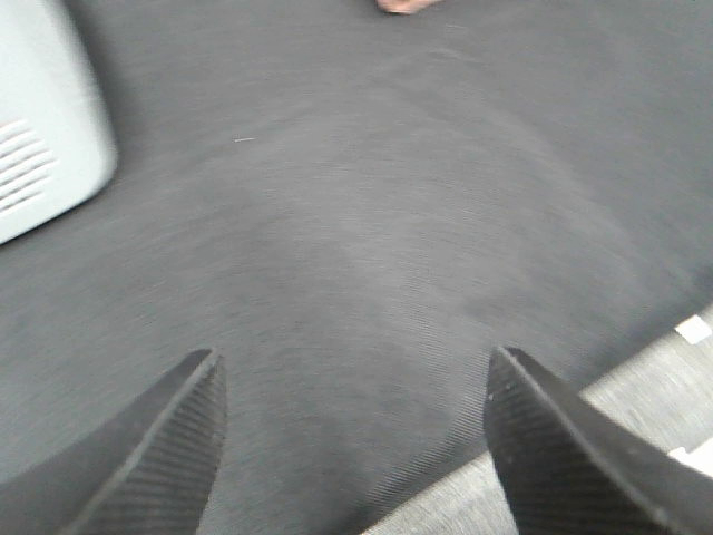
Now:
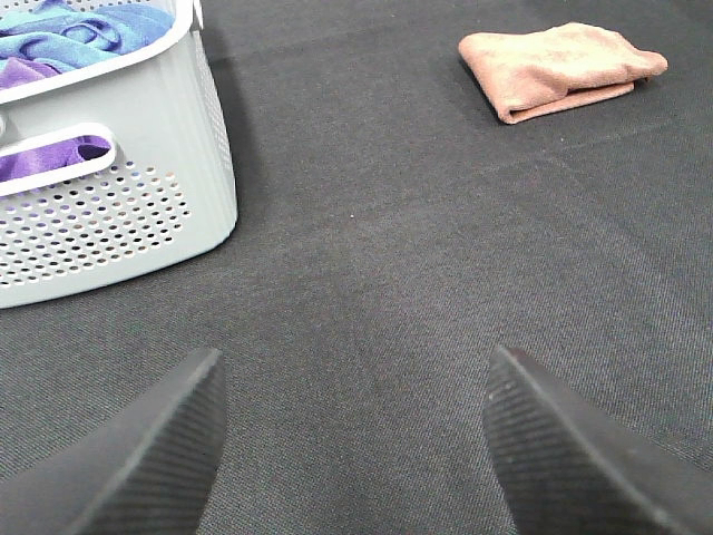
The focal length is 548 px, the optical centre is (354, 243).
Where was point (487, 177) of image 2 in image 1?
[381, 78]
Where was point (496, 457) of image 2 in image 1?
on the gripper
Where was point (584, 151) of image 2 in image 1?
[475, 36]
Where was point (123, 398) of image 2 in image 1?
[18, 383]
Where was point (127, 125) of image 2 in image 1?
out of view
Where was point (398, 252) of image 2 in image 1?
[298, 174]
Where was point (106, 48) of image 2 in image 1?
out of view
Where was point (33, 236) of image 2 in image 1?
out of view
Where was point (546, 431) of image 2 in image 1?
on the gripper
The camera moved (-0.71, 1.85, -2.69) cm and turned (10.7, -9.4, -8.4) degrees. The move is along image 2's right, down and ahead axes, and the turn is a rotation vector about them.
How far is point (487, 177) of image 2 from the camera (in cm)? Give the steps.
In image 1: (381, 78)
Lens distortion: small
With the camera's turn undone = (381, 78) rotated by (-10.7, 9.4, 8.4) degrees = (486, 194)
Shift in y = 194 - 177 = 17 px
Pixels from centre = 194 - 243 = -49 px
Depth = (focal length * move down - pixels from centre * move ahead) / shift = (548 * 1.85 - (-49) * (-2.69)) / 17 = (1013.8 - 131.81) / 17 = 881.99 / 17 = 51.9 cm
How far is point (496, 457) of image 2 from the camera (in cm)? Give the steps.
In image 1: it moves with the camera, so can't triangulate
Depth by eye ≈ 11.4 cm
